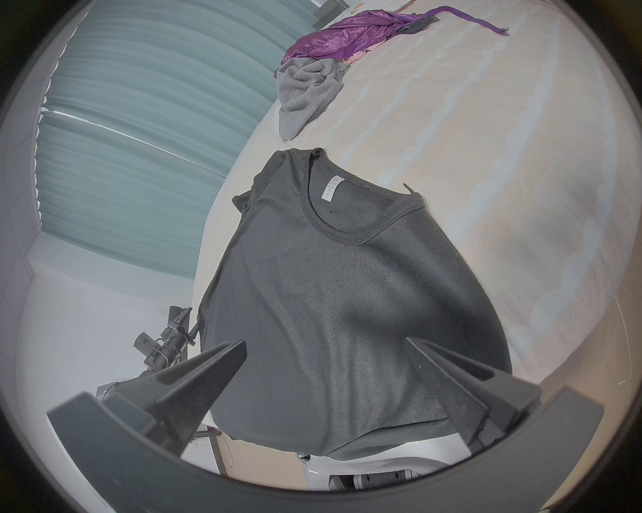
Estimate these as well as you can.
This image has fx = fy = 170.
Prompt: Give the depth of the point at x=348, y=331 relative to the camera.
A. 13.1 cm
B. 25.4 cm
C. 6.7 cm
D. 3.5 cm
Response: A

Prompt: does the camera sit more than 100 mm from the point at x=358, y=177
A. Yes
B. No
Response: A

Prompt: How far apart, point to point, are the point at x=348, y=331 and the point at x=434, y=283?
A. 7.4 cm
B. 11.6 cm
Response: A

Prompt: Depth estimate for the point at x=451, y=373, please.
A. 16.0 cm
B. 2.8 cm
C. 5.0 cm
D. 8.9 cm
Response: C

